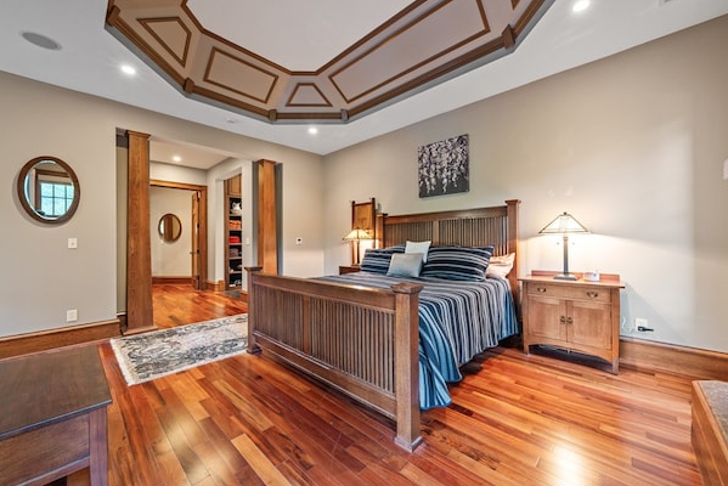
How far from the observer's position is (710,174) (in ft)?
7.26

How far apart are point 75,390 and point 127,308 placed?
299 centimetres

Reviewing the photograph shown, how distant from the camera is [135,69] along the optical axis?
2906 mm

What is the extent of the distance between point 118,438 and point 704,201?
4.28 m

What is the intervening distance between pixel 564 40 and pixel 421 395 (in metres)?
2.96

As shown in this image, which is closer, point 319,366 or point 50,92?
point 319,366

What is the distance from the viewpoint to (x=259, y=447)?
5.26ft

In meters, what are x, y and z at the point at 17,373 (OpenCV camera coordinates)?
(-1.54, 0.58, 1.36)

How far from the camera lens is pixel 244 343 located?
323 centimetres

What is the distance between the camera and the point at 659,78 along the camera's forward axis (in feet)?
7.94

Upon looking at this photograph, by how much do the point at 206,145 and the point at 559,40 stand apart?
166 inches

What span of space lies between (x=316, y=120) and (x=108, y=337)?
3579 millimetres

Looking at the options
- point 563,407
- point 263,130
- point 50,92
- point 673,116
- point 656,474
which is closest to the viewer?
point 656,474

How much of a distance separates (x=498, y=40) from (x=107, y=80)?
3760mm

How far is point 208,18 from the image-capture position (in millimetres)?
2392

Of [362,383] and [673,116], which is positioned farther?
[673,116]

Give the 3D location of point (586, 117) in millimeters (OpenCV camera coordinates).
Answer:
(2095, -1181, 2768)

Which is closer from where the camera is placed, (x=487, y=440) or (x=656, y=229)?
(x=487, y=440)

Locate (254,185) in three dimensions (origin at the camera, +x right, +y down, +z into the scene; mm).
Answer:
(-1895, -1003, 5265)

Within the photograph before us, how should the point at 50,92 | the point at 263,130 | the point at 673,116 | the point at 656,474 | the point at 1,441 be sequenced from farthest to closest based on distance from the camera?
the point at 263,130, the point at 50,92, the point at 673,116, the point at 656,474, the point at 1,441

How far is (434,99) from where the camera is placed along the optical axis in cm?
343

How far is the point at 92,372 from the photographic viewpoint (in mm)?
1380

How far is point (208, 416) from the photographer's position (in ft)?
6.26
